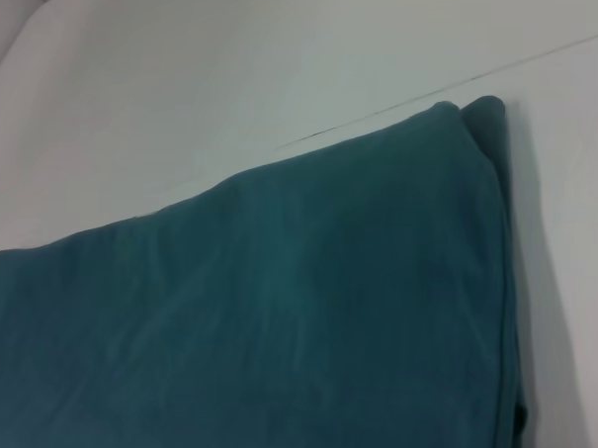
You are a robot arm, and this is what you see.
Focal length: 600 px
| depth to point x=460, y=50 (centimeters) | 38 |
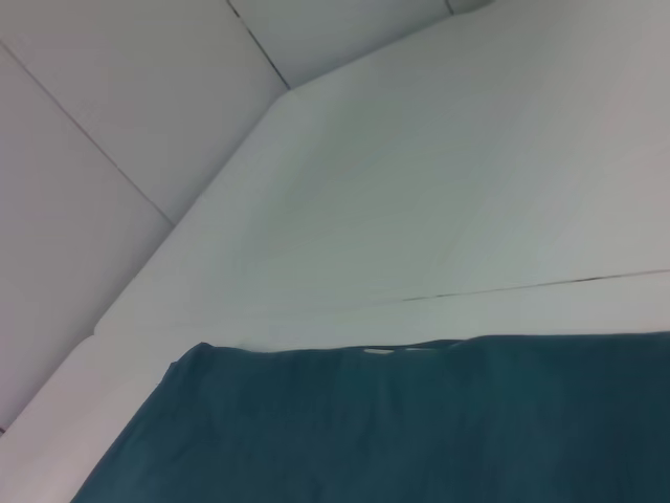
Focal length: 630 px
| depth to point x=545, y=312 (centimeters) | 41 |
